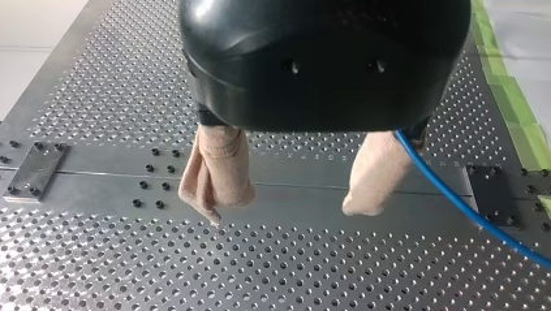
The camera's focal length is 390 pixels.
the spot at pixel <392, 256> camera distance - 19 inches
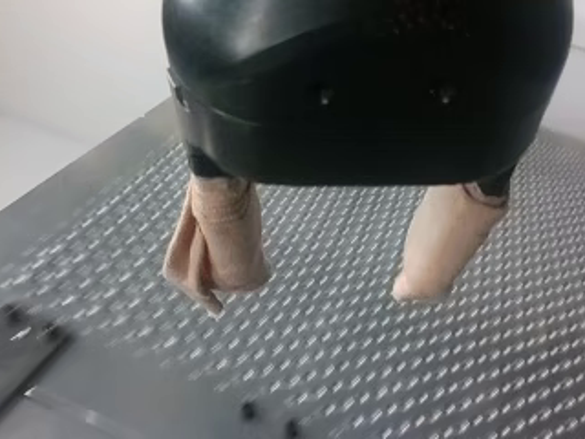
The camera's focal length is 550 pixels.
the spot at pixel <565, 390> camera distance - 17 inches
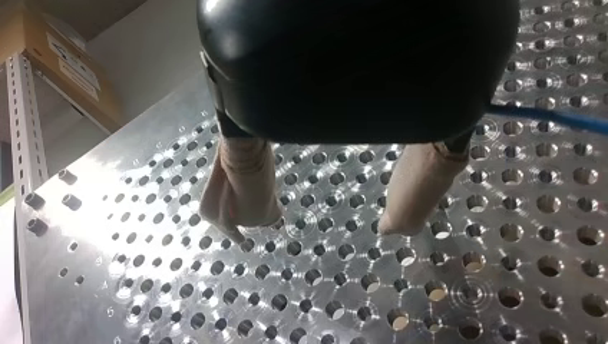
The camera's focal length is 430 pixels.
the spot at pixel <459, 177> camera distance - 8 inches
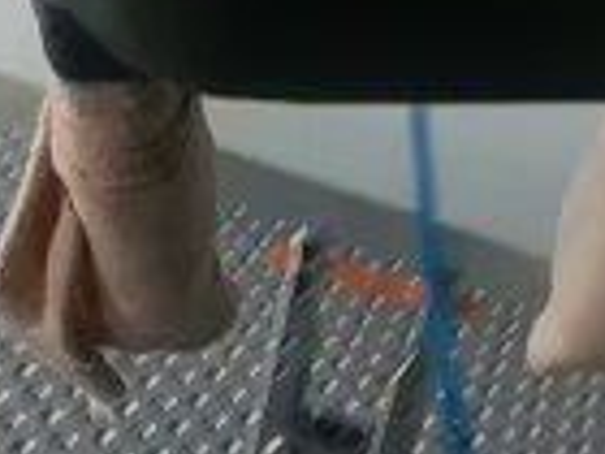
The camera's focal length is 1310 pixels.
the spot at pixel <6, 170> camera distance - 24 inches
